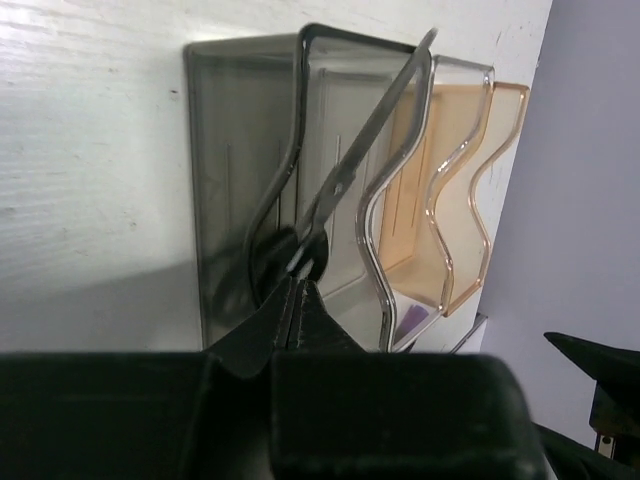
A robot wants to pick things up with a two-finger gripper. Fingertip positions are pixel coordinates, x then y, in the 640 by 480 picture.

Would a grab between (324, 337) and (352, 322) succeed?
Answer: No

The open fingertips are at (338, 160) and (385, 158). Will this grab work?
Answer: Yes

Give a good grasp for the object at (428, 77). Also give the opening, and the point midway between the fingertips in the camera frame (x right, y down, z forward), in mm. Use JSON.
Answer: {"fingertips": [[352, 136], [381, 137]], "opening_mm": 26, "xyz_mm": [27, -53, 194]}

